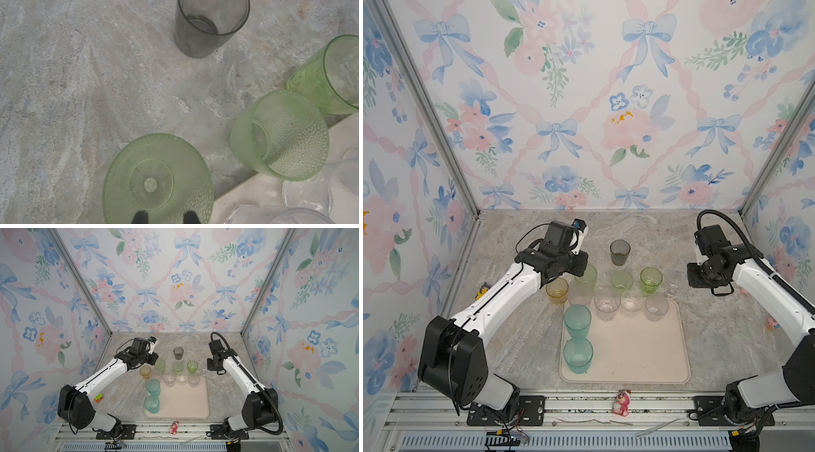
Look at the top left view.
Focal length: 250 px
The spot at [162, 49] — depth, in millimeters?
About 307 millimeters
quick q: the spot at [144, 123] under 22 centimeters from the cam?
No
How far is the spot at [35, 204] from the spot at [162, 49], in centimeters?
About 20.6 centimeters
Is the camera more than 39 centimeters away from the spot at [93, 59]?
No
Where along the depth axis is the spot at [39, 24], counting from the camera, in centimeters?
About 28.5 centimeters
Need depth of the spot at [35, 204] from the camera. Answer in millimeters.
About 256 millimeters
